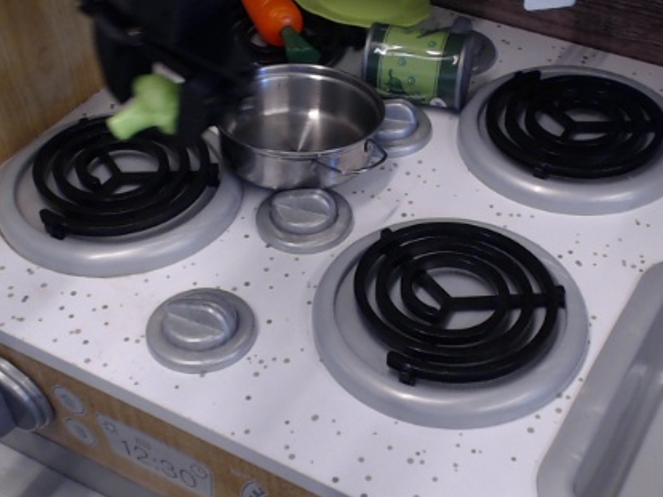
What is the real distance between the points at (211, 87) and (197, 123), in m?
0.026
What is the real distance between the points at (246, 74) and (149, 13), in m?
0.051
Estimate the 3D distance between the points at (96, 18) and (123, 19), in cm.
1.3
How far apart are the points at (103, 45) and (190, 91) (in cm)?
5.5
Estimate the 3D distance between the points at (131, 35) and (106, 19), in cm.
1.4
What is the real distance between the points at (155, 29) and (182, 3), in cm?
2.6
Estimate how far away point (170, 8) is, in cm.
43.2
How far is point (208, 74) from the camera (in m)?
0.460
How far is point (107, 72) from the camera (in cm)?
49.4
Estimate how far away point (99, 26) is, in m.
0.468
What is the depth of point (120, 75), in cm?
49.6
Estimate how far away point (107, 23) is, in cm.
46.7
